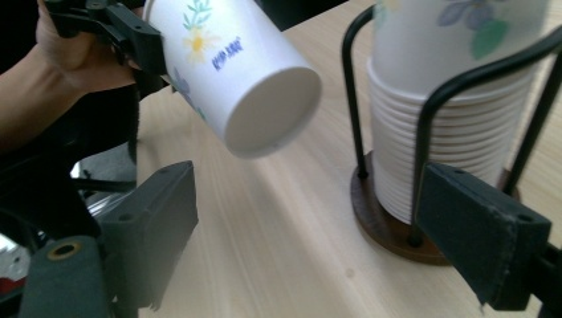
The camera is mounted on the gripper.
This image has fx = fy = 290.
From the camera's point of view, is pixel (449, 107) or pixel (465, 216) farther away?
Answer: pixel (449, 107)
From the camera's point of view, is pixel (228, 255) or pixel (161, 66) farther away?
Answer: pixel (228, 255)
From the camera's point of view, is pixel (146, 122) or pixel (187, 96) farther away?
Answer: pixel (146, 122)
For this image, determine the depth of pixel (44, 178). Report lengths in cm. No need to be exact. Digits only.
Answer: 39
